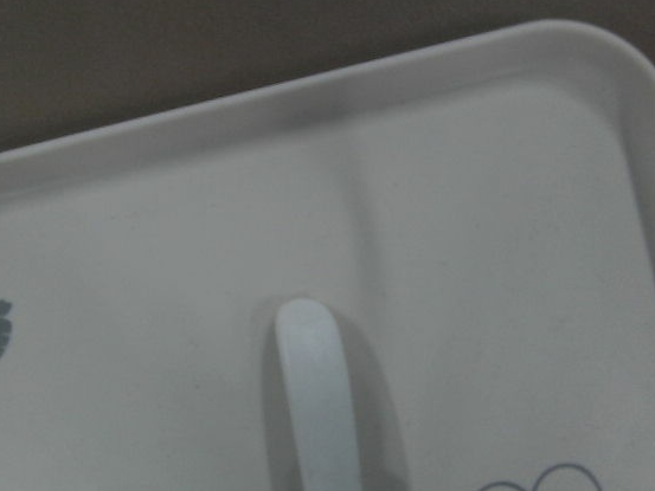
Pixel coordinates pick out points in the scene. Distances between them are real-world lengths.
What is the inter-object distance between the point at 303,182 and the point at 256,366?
0.05 m

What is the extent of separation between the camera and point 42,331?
0.505ft

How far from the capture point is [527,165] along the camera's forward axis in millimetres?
158

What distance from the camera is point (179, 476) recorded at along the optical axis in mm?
156

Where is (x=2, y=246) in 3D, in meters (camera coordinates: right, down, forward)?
(-0.092, 0.000, 0.153)

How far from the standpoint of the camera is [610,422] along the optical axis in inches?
6.29

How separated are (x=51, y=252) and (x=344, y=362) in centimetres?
8.8

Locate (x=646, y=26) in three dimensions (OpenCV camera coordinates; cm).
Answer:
(9.1, -6.3, 16.0)

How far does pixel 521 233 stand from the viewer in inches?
6.23

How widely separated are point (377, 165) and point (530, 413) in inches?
3.27

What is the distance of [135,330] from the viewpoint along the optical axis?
15.5 cm

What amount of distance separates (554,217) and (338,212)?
6.2cm

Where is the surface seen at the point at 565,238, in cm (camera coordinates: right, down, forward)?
(6.8, -0.2, 15.9)

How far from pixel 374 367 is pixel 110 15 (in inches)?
4.93

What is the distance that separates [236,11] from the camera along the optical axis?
0.511ft

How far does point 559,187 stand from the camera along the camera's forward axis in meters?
0.16

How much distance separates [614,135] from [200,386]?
5.41 inches

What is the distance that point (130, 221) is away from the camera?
0.506 ft
